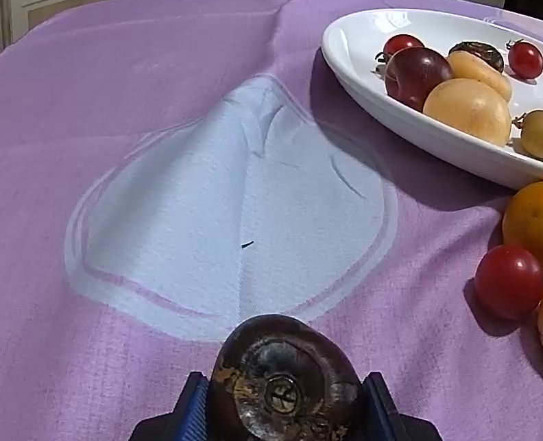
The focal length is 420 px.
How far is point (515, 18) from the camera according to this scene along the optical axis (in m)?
0.532

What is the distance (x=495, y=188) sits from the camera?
18.8cm

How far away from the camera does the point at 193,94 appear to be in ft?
0.905

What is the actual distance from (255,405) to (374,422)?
0.032 meters

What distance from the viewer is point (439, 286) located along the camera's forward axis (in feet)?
0.495

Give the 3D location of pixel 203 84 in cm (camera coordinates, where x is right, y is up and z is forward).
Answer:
(-4.8, 9.9, 29.0)

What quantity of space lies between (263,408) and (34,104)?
12.08 inches

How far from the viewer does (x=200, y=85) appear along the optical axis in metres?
0.288

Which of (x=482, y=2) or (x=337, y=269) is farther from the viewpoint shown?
(x=482, y=2)

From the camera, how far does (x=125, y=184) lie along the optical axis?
0.670ft

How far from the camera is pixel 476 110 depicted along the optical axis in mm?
177

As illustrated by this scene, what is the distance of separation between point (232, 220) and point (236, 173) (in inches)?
1.08

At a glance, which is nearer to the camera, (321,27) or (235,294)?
(235,294)

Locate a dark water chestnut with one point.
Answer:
[285,396]

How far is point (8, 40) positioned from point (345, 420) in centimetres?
153.3

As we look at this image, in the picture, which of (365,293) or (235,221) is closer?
(365,293)

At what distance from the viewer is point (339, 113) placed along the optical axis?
0.247 meters

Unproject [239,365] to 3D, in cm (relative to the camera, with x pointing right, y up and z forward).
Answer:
(-0.9, -3.9, 10.9)
